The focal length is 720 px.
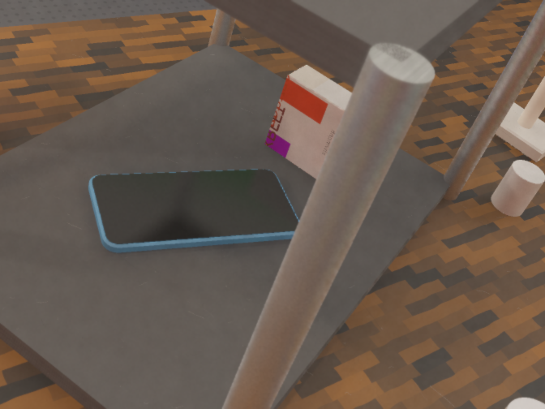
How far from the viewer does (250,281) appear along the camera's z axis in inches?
20.29

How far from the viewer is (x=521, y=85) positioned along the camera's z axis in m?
0.59

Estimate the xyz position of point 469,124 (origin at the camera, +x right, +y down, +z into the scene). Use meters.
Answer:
(0.213, -0.086, 0.785)

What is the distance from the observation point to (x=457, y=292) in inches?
23.16

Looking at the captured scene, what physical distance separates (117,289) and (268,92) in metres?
0.29

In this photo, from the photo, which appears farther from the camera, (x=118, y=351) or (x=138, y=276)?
(x=138, y=276)

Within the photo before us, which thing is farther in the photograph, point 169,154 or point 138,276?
point 169,154

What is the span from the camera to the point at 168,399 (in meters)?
0.43

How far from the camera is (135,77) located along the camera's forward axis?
2.245 ft

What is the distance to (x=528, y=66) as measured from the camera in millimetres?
579

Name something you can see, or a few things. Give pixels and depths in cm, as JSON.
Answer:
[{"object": "phone", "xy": [190, 208], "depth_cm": 54.1}, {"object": "cylinder", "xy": [517, 187], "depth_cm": 66.3}]

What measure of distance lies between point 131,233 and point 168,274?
0.130 ft

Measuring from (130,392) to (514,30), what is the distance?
2.593 feet

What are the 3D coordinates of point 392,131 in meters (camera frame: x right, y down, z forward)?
(0.036, -0.022, 0.219)

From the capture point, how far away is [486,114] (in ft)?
2.02

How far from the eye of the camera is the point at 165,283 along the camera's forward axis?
494 millimetres

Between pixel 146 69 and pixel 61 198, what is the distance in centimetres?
21.7
